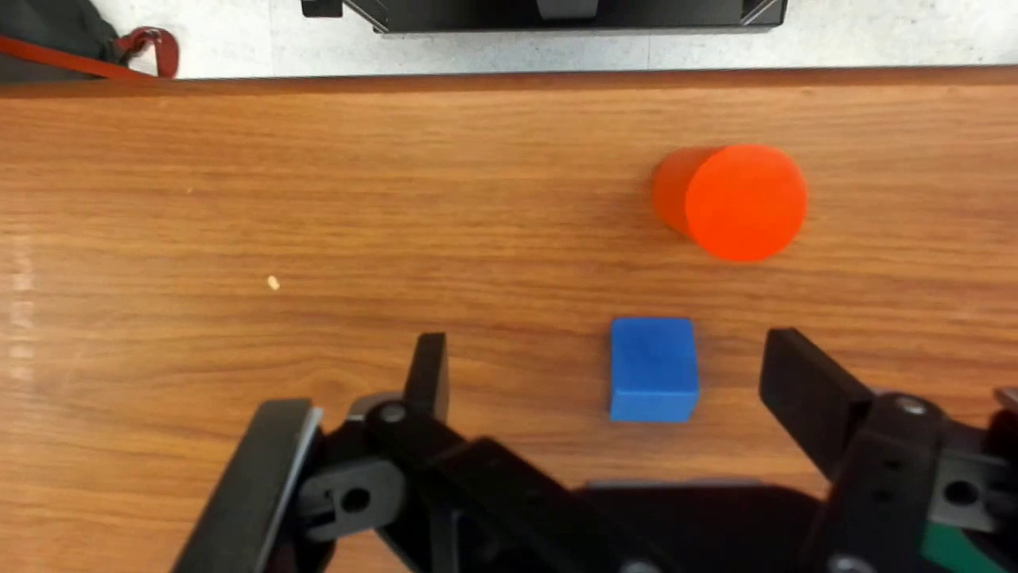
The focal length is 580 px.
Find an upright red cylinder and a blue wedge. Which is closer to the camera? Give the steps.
Upright red cylinder: pixel (747, 202), depth ≈ 14.7 cm
Blue wedge: pixel (654, 368), depth ≈ 20.5 cm
Compare the depths: 14.7 < 20.5
Closer: upright red cylinder
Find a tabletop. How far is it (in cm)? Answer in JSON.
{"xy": [477, 182], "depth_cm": 21.6}
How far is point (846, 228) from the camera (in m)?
0.20
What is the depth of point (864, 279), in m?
0.20
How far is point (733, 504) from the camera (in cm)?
8.9
